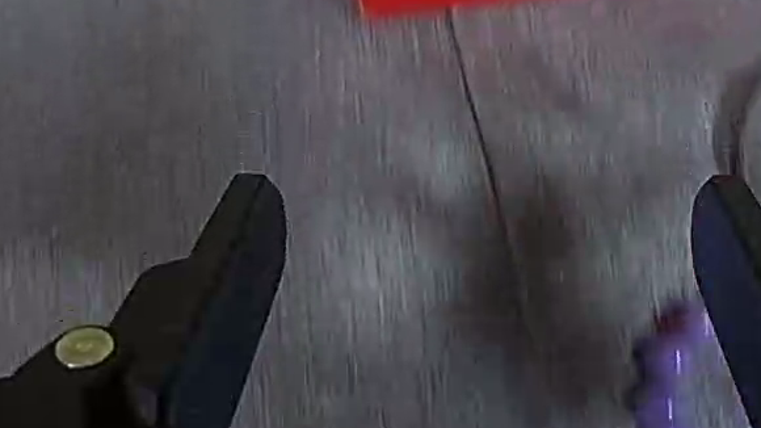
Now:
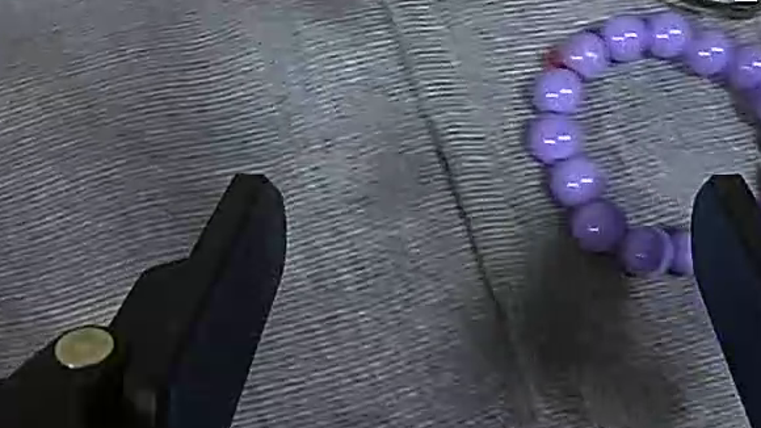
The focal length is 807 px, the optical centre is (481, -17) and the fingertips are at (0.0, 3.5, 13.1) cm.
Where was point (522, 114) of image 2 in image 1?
[630, 377]
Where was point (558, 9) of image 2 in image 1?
[675, 265]
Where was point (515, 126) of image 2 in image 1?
[620, 386]
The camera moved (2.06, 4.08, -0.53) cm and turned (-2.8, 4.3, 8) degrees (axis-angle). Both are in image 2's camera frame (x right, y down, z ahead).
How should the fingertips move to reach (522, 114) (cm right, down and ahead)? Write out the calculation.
Match in image 1: (630, 377)
Lens distortion: too large to triangulate
Estimated depth ≈ 15.6 cm
Right of the camera = (x − centre x) × depth ÷ focal length = (522 − 481) × 15.6 ÷ 807 = 0.8 cm
Down from the camera = (y − centre y) × depth ÷ focal length = (114 − (-17)) × 15.6 ÷ 807 = 2.5 cm
Offset = (right, down, depth) − fingertips = (0.8, 2.5, 15.6) − (0.0, 3.5, 13.1) = (0.8, -1.0, 2.5) cm
Between the fingers? no
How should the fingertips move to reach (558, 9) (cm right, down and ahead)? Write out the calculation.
Match in image 1: (675, 265)
Lens distortion: too large to triangulate
Estimated depth ≈ 17.0 cm
Right of the camera = (x − centre x) × depth ÷ focal length = (558 − 481) × 17.0 ÷ 807 = 1.6 cm
Down from the camera = (y − centre y) × depth ÷ focal length = (9 − (-17)) × 17.0 ÷ 807 = 0.5 cm
Offset = (right, down, depth) − fingertips = (1.6, 0.5, 17.0) − (0.0, 3.5, 13.1) = (1.6, -3.0, 3.9) cm
Between the fingers? no
